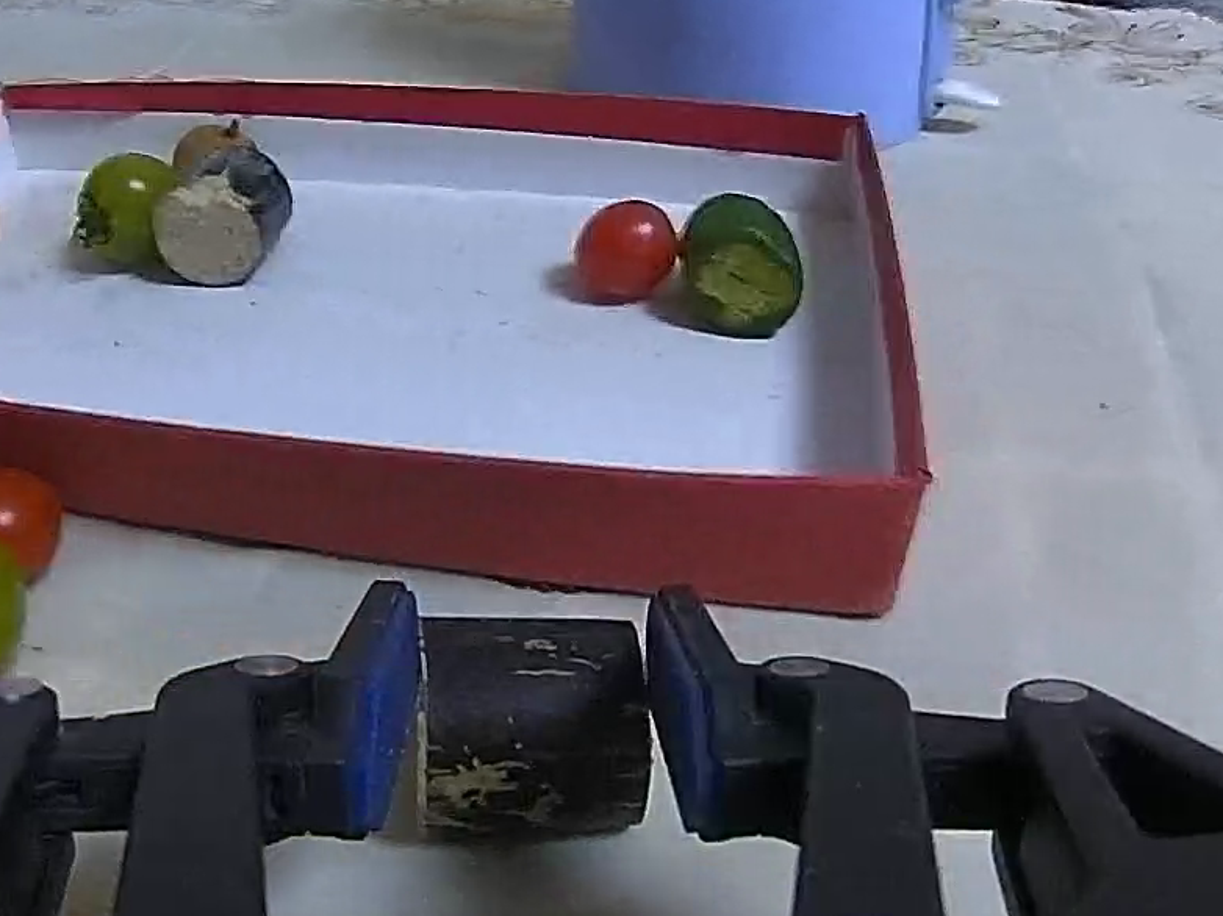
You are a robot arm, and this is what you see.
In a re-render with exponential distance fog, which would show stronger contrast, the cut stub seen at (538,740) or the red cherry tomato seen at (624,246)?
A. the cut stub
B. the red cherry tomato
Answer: A
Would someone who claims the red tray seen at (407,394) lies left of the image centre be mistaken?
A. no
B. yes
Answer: A
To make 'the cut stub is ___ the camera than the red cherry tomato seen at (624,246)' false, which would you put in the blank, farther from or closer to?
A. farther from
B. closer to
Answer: A
